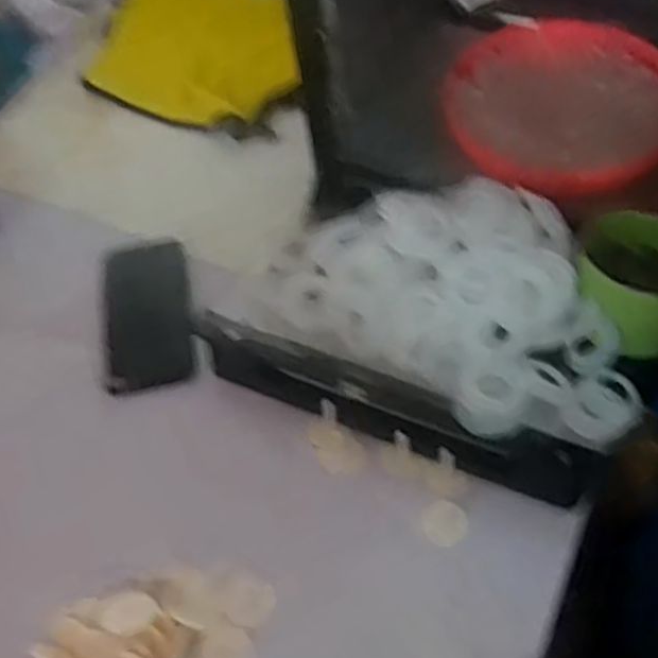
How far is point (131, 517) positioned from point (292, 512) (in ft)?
0.395

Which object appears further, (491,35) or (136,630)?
(491,35)

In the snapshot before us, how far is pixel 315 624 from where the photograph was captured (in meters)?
0.534

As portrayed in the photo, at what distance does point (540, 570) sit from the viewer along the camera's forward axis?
54.6cm

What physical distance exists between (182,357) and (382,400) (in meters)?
0.191

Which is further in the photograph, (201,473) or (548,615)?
(201,473)

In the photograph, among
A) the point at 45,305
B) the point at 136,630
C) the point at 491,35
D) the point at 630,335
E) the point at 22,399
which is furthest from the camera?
the point at 491,35

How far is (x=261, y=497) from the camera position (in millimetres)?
593

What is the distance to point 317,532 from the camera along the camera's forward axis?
568 mm

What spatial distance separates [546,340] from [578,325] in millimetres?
39

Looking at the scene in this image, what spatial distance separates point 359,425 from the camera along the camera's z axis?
1.951ft

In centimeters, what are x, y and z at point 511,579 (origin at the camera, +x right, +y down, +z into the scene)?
(13.0, 17.9, 54.2)

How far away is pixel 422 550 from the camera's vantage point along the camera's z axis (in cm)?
55.5

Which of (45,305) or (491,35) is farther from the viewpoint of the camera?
(491,35)

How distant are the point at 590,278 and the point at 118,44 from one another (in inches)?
26.36

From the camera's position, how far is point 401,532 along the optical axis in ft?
1.848

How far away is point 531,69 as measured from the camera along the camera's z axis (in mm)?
732

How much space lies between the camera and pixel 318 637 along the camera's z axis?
0.530 meters

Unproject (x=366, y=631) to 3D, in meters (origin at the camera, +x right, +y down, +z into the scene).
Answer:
(0.026, 0.208, 0.529)

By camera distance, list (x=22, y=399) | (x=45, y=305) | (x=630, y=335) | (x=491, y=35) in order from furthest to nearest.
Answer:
(x=491, y=35) → (x=45, y=305) → (x=22, y=399) → (x=630, y=335)

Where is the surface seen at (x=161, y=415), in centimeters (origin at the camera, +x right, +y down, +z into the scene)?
(-13.8, 7.2, 64.5)

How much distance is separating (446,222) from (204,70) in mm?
470

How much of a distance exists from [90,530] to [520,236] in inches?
15.42
